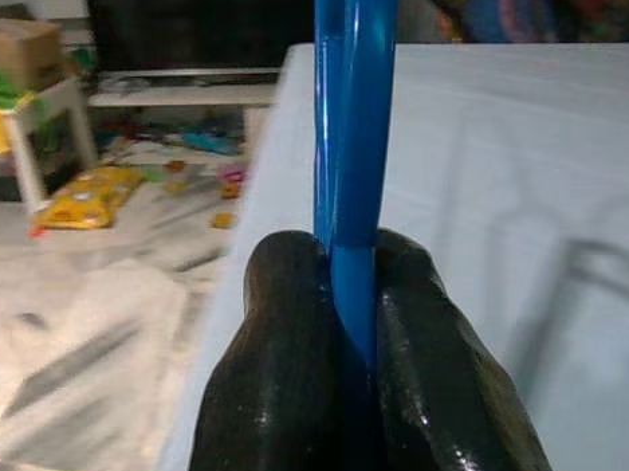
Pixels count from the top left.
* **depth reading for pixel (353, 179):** 7.6 cm
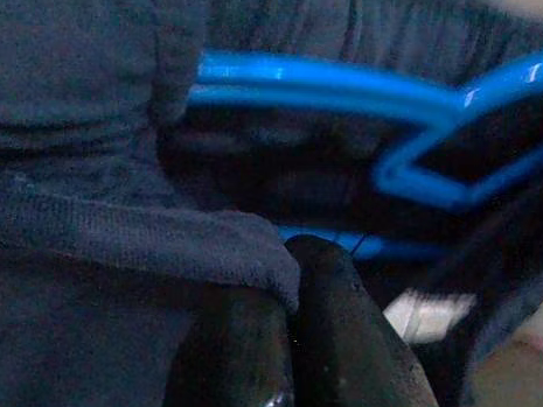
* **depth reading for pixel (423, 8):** 15.7 cm
